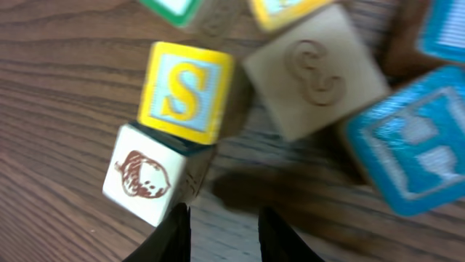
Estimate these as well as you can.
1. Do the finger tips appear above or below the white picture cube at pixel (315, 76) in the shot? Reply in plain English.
The finger tips appear below the white picture cube at pixel (315, 76) in the shot.
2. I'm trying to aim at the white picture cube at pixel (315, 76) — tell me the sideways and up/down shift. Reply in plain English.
In its own frame, the gripper should go toward the white picture cube at pixel (315, 76) by 0.025 m to the right and 0.057 m up.
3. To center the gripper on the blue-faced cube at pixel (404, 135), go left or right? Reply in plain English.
The blue-faced cube at pixel (404, 135) lies to the gripper's right.
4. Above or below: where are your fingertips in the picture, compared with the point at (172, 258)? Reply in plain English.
In the picture, the fingertips are above the point at (172, 258).
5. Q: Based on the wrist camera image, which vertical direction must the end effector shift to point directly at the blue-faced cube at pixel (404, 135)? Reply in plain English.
Seen from the hand camera, aiming at the blue-faced cube at pixel (404, 135) calls for a shift up.
